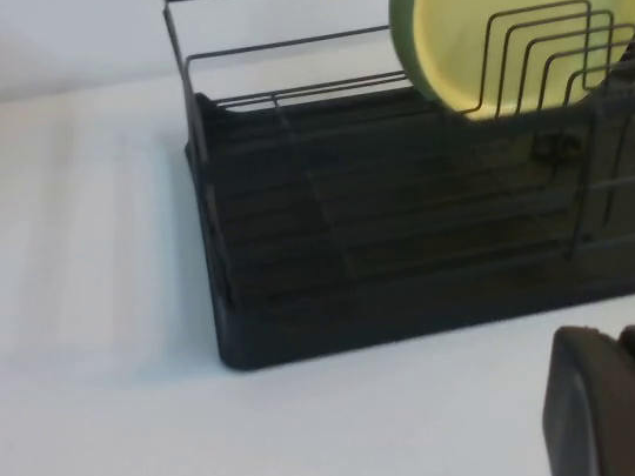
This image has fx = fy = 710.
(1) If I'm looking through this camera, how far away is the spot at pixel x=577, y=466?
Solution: Somewhere near 9.8 cm.
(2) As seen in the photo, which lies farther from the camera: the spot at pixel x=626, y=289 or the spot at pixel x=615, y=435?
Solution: It would be the spot at pixel x=626, y=289.
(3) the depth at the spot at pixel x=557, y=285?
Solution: I'd say 43.2 cm.
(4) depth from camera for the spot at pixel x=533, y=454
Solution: 35.5 cm or so.
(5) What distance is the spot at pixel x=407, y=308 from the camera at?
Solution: The camera is 43.7 cm from the spot at pixel x=407, y=308.
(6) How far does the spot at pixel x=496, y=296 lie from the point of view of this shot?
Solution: Depth: 43.2 cm.
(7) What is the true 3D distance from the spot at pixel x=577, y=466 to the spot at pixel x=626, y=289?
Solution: Just about 36.5 cm.
